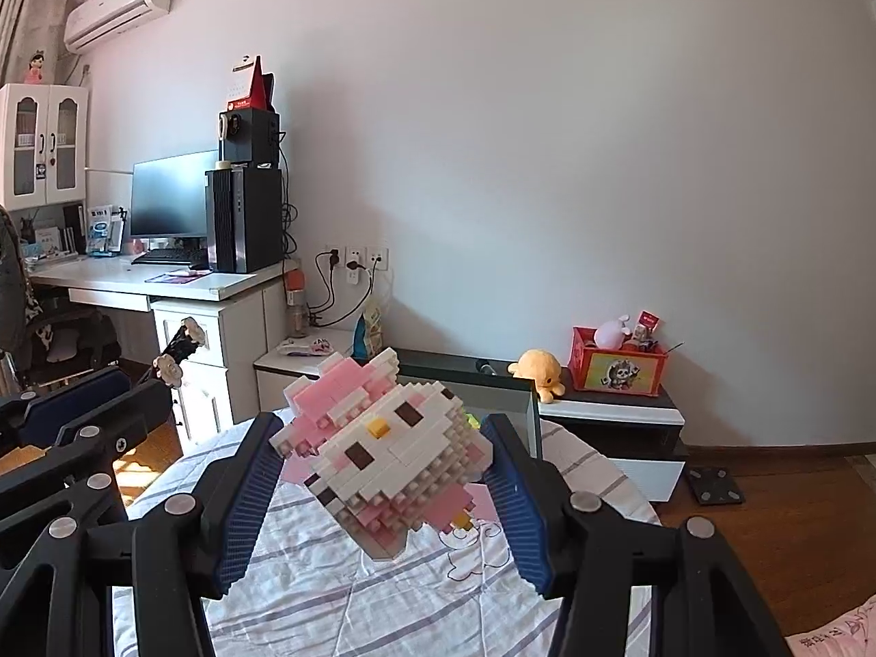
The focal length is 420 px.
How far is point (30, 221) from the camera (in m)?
1.73
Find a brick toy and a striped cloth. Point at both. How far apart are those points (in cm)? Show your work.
Brick toy: at (392, 452), depth: about 9.0 cm
Striped cloth: at (331, 643), depth: about 24.3 cm
Gap across the image: about 21.6 cm
Depth gap = 24.3 - 9.0 = 15.3 cm
Distance = sqrt(gap across the image^2 + depth gap^2) = sqrt(21.6^2 + 15.3^2) = 26.5 cm
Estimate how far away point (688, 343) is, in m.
1.34
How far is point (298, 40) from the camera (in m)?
1.45
